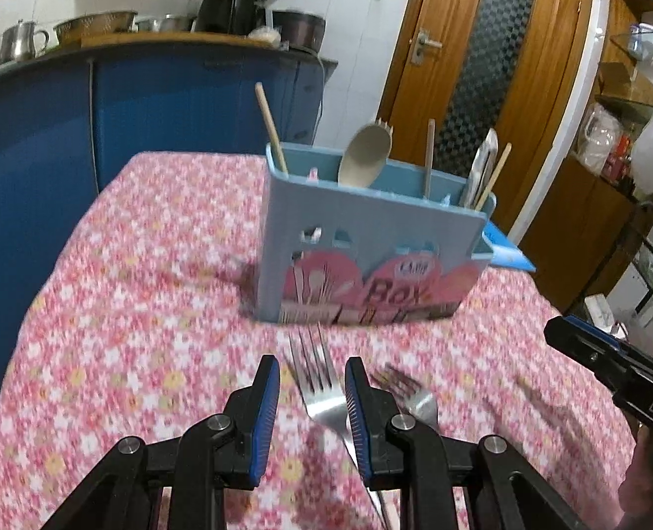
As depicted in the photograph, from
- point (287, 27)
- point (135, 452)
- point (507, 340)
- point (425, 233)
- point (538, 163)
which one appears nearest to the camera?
point (135, 452)

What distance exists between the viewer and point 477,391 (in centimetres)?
19.7

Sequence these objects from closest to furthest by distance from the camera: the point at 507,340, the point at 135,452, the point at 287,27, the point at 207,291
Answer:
the point at 135,452 → the point at 207,291 → the point at 507,340 → the point at 287,27

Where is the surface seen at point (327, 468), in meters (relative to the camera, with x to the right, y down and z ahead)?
(0.002, 0.108, 0.137)

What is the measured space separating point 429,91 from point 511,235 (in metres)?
0.855

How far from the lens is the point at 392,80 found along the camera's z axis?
1207mm

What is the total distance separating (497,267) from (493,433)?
0.805 ft

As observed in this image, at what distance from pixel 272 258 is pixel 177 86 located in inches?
22.53

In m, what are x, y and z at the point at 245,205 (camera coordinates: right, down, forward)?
(-0.090, -0.068, 0.330)

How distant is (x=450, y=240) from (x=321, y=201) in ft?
0.303

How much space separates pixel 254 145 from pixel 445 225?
93.0cm

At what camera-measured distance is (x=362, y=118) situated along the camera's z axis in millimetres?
1407

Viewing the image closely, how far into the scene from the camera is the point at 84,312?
170 mm

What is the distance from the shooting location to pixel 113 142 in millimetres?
421

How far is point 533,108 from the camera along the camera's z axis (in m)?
1.056

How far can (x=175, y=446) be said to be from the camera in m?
0.067

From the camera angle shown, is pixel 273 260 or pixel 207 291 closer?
pixel 273 260

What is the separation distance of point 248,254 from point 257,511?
7.97 inches

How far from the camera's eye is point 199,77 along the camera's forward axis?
1.828ft

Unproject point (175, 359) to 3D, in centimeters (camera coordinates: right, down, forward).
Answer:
(-9.4, 5.8, 16.7)

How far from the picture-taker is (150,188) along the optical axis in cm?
32.3
